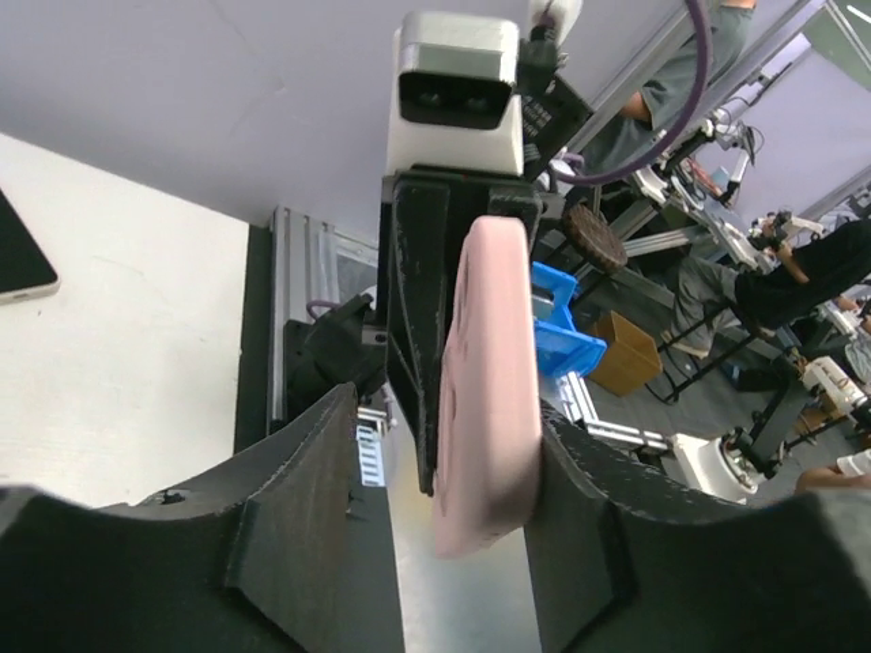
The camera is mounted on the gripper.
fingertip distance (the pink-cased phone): 41 mm
